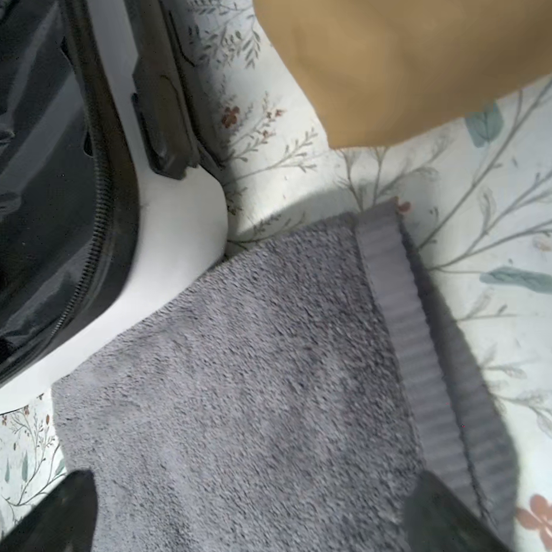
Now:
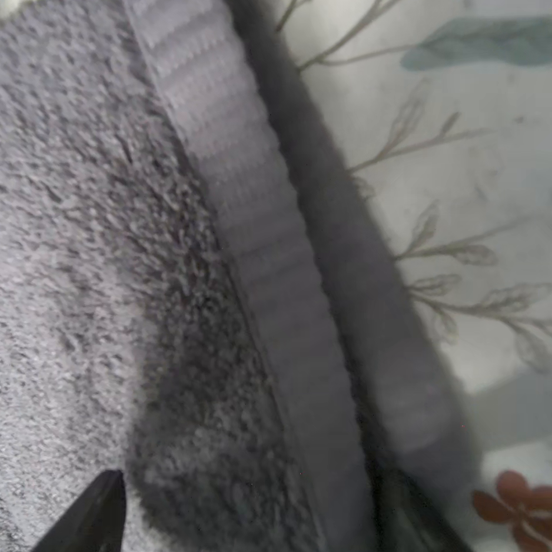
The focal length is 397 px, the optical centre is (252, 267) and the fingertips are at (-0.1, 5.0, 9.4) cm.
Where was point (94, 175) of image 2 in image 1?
[331, 308]
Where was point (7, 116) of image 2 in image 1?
[290, 275]
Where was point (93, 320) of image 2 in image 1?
[314, 376]
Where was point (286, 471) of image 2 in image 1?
[416, 466]
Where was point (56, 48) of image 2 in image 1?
[320, 251]
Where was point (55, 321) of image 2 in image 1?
[287, 375]
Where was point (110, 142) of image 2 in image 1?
[340, 294]
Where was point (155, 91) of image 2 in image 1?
[365, 275]
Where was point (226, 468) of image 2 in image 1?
[384, 465]
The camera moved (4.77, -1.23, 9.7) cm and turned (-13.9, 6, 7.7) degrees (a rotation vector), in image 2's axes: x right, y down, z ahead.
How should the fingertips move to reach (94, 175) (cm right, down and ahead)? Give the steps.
In image 1: (331, 308)
Lens distortion: small
Without the rotation = (331, 308) rotated by (13.9, -6, -7.7) degrees = (287, 203)
Parallax in x = 287 - 94 = 193 px
Pixels from centre = 287 - 252 = 35 px
Depth = (focal length * move right - pixels from centre * move ahead) / parallax = (397 * 4.77 - 35 * 9.7) / 193 = (1893.69 - 339.5) / 193 = 1554.19 / 193 = 8.1 cm
Right of the camera = (x - centre x) * depth / focal length = (94 - 252) * 8.1 / 397 = -3.2 cm
Down from the camera = (y - centre y) * depth / focal length = (175 - 267) * 8.1 / 397 = -1.9 cm
Offset = (right, down, depth) - fingertips = (-3.2, -1.9, 8.1) - (-0.1, 5.0, 9.4) = (-3.1, -6.9, -1.3) cm
Between the fingers? no
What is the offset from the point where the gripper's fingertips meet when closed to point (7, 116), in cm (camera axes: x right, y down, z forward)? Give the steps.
In image 1: (290, 275)
Lens distortion: small
Without the rotation = (290, 275) rotated by (13.9, -6, -7.7) degrees = (243, 175)
Parallax in x = 243 - 7 = 236 px
Pixels from centre = 243 - 252 = -9 px
Depth = (focal length * move right - pixels from centre * move ahead) / parallax = (397 * 4.77 - (-9) * 9.7) / 236 = (1893.69 - (-87.3)) / 236 = 1980.99 / 236 = 8.4 cm
Right of the camera ~ -5.2 cm
Down from the camera ~ -3.0 cm
Offset = (right, down, depth) - fingertips = (-5.2, -3.0, 8.4) - (-0.1, 5.0, 9.4) = (-5.1, -8.0, -1.0) cm
Between the fingers? no
